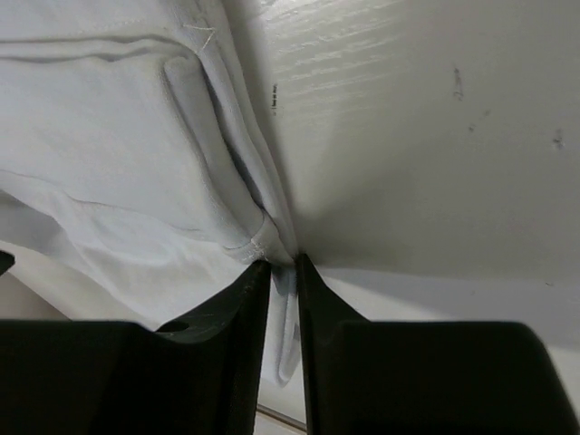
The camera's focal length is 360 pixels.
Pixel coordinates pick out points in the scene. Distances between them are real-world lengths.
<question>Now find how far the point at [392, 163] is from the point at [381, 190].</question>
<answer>approx. 1.1 centimetres</answer>
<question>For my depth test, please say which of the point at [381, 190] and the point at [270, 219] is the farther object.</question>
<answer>the point at [270, 219]</answer>
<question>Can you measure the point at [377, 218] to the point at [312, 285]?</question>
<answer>approx. 2.9 centimetres</answer>
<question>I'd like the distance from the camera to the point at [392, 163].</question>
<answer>approx. 9.3 centimetres</answer>
